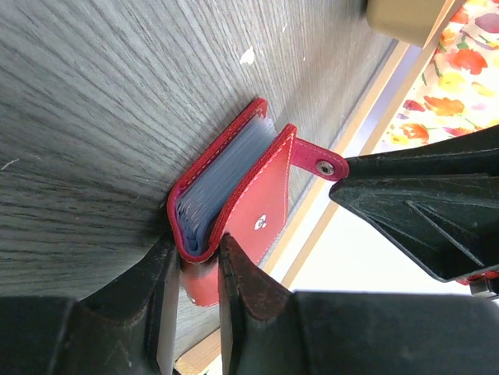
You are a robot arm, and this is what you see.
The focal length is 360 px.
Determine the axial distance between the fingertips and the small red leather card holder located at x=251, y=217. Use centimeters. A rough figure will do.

1 centimeter

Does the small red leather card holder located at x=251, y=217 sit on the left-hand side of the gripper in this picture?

no

